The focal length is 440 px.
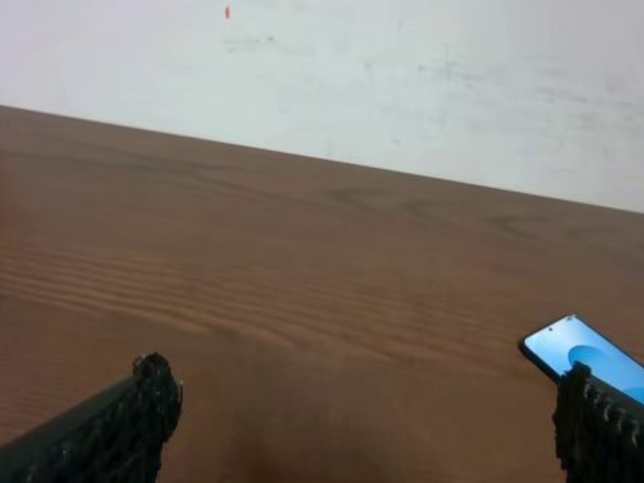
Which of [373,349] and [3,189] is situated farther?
[3,189]

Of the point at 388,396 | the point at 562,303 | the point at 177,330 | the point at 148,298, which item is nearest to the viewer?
the point at 388,396

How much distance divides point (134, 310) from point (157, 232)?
11.0 centimetres

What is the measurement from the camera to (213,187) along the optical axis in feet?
1.706

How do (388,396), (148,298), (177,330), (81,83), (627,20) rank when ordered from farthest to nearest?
(81,83), (627,20), (148,298), (177,330), (388,396)

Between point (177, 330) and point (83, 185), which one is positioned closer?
point (177, 330)

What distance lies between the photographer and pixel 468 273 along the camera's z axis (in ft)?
1.393

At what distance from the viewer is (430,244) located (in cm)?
46.1

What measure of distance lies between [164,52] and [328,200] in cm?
29.2

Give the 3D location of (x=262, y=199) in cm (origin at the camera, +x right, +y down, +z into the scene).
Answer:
(-6.6, -4.8, 50.7)

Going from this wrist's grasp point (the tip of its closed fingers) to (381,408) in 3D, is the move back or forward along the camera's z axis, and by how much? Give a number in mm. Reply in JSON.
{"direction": "forward", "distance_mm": 191}

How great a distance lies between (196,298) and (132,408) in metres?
0.278

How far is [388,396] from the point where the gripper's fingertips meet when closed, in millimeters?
215

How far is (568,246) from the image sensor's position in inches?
19.17

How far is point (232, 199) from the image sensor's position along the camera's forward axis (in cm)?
50.0

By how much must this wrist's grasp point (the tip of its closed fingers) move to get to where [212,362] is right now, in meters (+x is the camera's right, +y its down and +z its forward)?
(-0.083, 0.050, 0.213)

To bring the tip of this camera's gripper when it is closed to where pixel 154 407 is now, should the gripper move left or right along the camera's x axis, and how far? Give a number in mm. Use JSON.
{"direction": "left", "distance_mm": 45}

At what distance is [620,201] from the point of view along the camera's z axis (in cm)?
58.2

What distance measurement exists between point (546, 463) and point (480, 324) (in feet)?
0.410

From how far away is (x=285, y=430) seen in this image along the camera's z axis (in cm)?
26.8

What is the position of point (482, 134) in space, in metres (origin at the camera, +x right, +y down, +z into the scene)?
(0.215, -0.143, 0.564)

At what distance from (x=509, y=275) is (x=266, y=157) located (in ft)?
1.157

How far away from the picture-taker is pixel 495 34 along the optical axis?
1.638ft

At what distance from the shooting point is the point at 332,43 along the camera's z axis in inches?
21.13

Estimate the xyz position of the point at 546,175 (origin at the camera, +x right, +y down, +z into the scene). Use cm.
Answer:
(31.4, -9.3, 57.9)

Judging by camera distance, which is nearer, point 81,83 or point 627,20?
point 627,20

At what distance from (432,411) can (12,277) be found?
1.096 feet
